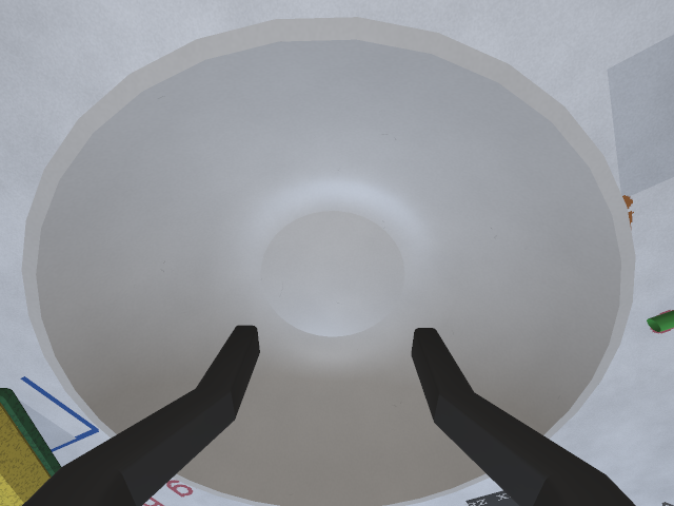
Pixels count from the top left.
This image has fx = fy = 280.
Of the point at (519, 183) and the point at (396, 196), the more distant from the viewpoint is the point at (396, 196).
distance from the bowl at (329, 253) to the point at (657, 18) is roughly 13.1 cm
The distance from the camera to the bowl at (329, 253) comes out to 11.6 cm.
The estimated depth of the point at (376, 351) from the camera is 13.5 cm.
